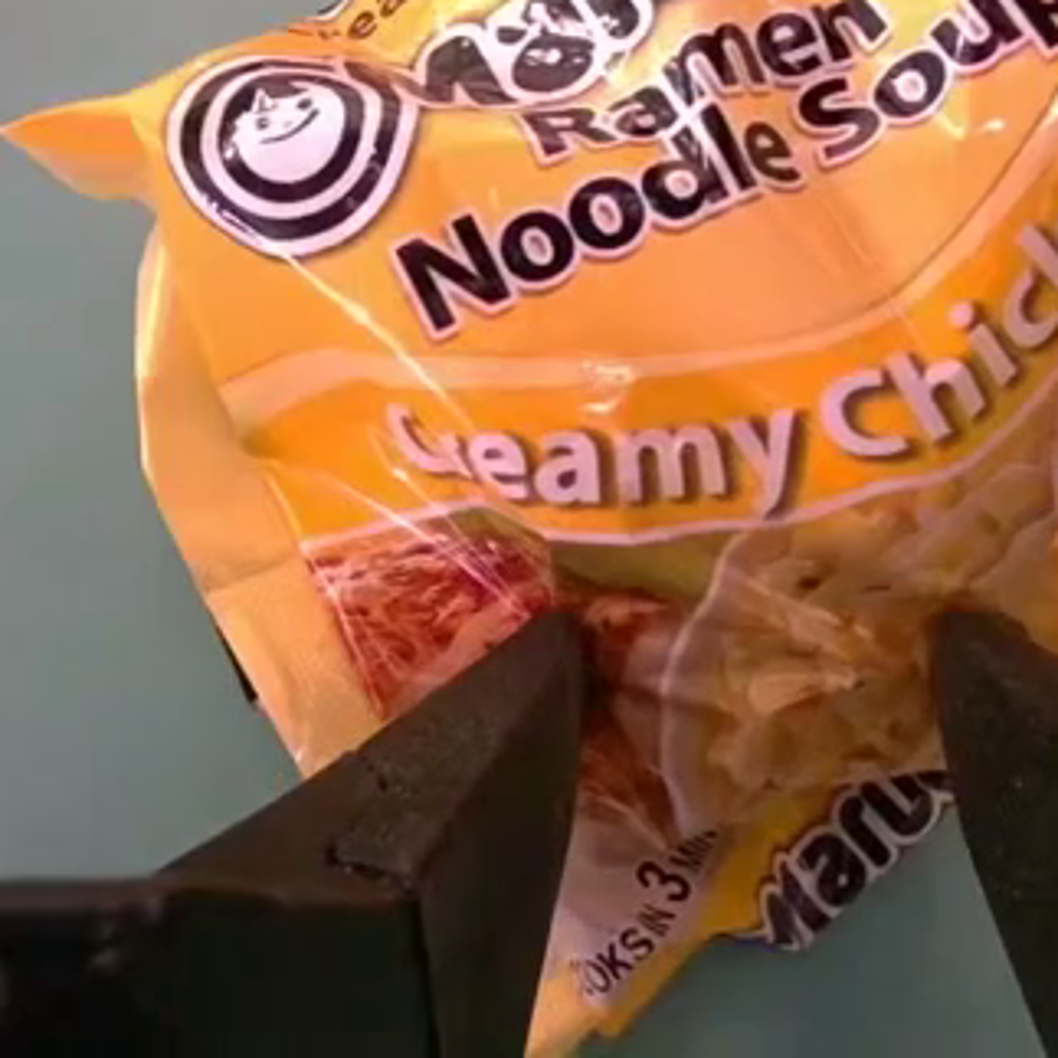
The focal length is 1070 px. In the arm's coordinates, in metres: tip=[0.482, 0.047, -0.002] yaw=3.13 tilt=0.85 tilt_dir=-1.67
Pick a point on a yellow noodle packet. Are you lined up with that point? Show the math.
Yellow noodle packet: at (820, 371)
Spot straight below the gripper: (762, 664)
Gap right in the image: about 0.000 m
Gap up in the image: about 0.014 m
Image right, in the arm's axes = (cos(yaw), sin(yaw)) = (cos(3.13), sin(3.13)) = (-1.000, 0.012)
Image up, in the arm's axes = (-sin(yaw), cos(yaw)) = (-0.012, -1.000)
Move = gap right * image right + gap up * image up = 0.000 * (-1.000, 0.012) + 0.014 * (-0.012, -1.000) = (0.000, -0.014) m
Target = tip + move = (0.482, 0.047) + (0.000, -0.014) = (0.482, 0.033) m
Distance to move = sqrt(0.000^2 + (-0.014)^2) = 0.014 m
Lined up (within 0.02 m)? 0.014 < 0.02, so yes
